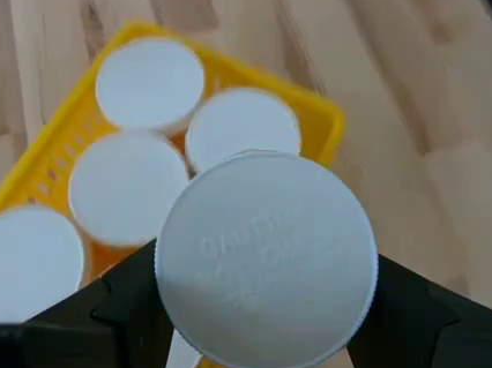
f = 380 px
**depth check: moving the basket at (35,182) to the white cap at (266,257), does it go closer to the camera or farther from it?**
closer

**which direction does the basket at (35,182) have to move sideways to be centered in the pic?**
right

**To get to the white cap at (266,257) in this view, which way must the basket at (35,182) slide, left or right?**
right

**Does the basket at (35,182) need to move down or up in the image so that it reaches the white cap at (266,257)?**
down

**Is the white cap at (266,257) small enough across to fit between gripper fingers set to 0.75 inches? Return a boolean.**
false

